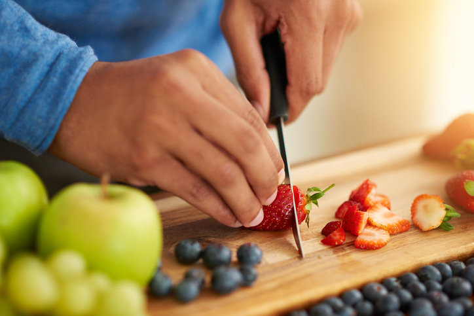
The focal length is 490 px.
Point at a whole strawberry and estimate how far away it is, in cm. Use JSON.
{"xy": [285, 207], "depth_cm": 33.1}
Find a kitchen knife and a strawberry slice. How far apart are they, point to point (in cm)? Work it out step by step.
Kitchen knife: at (280, 110), depth ~ 38.6 cm
Strawberry slice: at (431, 212), depth ~ 34.5 cm
Difference across the image ~ 12.8 cm
Depth difference = 38.6 - 34.5 = 4.1 cm
Total distance = sqrt(difference across the image**2 + depth difference**2) = sqrt(12.8**2 + 4.1**2) = 13.4 cm
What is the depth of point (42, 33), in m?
0.296
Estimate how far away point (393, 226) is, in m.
0.338
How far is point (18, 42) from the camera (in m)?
0.288
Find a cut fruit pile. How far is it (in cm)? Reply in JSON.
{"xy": [364, 220], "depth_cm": 33.6}
